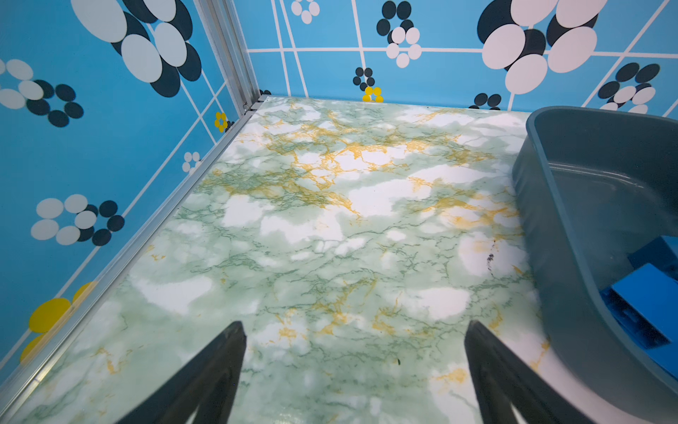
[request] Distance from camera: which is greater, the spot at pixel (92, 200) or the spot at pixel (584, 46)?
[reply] That's the spot at pixel (584, 46).
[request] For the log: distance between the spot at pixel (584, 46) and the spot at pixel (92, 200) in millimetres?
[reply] Somewhere around 641 millimeters.
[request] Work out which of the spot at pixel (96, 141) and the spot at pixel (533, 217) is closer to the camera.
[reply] the spot at pixel (533, 217)
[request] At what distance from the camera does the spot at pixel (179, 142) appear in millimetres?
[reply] 337 millimeters.
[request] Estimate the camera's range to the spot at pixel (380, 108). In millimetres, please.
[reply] 383 millimeters, roughly.
